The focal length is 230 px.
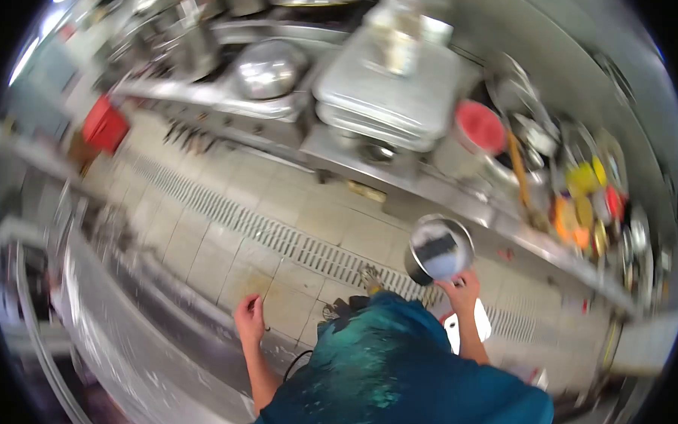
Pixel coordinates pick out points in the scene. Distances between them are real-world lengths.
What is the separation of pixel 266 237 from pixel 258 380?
1.126 metres

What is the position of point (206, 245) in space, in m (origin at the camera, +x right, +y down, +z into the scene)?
(-0.956, 0.241, 1.465)

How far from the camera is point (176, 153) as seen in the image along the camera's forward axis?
1561 millimetres

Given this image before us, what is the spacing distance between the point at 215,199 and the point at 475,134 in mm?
1625

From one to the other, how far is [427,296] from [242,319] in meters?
1.221

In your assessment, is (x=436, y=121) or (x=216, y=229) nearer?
(x=436, y=121)

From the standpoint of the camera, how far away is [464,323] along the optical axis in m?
0.424

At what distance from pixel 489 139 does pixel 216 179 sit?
5.487 ft

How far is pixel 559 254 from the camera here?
0.589 meters

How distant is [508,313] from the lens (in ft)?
4.095

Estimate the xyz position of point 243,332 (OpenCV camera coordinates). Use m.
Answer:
(-0.208, 0.262, 0.426)

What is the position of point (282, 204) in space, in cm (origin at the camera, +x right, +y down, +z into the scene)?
(-36.7, -5.2, 148.5)

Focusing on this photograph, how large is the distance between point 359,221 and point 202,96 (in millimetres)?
1130

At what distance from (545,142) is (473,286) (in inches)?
22.82

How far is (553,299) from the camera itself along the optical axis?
1.181m

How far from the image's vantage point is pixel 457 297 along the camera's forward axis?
45.7 cm

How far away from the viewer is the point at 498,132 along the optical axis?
52.6 centimetres

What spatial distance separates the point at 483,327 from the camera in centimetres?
91.9

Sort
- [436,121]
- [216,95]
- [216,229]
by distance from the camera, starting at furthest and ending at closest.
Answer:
[216,229] → [216,95] → [436,121]

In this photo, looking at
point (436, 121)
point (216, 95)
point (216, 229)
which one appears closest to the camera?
point (436, 121)

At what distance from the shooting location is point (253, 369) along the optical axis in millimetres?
393
